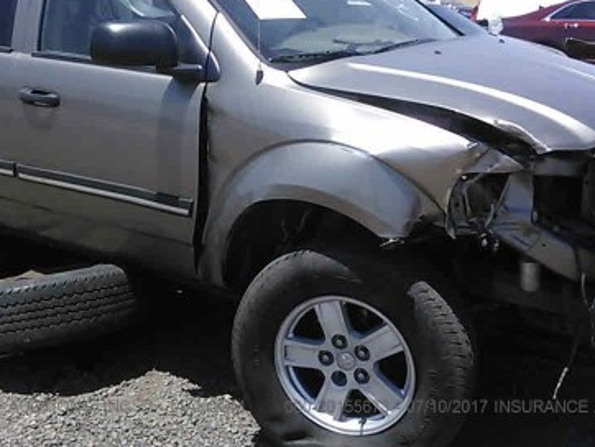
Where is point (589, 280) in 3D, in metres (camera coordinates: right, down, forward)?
(0.98, 0.19, 3.23)

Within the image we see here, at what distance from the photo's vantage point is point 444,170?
3.11 m

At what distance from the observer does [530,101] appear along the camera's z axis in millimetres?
3283

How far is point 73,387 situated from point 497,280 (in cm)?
198

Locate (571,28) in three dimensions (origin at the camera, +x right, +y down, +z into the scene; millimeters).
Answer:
(4071, -2901, 14249)

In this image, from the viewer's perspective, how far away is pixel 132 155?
3.89 metres

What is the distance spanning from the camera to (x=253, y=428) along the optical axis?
3806mm

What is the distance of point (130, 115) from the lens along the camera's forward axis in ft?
12.7

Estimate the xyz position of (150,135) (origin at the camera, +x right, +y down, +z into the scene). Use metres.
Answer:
(-0.59, -0.35, 3.82)

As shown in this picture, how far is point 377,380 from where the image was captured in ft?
11.1

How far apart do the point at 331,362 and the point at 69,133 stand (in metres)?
1.57

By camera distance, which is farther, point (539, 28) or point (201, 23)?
point (539, 28)

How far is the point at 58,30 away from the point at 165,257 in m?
1.19

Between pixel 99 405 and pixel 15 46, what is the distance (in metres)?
1.71

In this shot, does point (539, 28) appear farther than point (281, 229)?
Yes

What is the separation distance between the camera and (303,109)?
3425 mm

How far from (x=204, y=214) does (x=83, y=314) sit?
2.46 ft

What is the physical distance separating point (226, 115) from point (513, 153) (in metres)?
1.10

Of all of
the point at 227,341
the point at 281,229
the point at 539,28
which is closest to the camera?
the point at 281,229

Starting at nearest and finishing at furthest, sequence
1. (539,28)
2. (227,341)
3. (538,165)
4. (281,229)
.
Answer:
(538,165) → (281,229) → (227,341) → (539,28)

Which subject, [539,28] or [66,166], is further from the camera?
[539,28]

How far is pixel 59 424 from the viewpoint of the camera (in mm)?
3842

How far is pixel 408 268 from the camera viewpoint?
3234 millimetres
